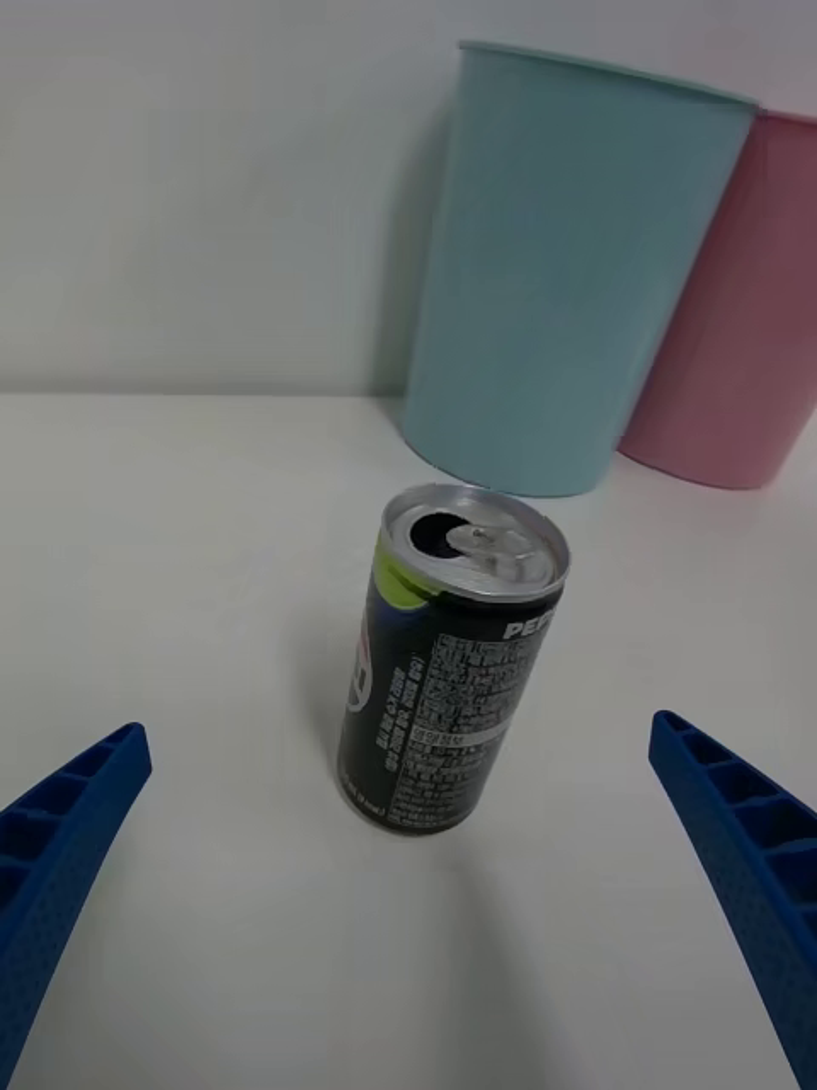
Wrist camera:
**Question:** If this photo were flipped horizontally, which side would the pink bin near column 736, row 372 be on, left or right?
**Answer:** left

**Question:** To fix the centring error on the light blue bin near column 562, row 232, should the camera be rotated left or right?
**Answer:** right

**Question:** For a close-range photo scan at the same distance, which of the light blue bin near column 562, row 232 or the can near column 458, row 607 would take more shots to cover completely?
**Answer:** the light blue bin

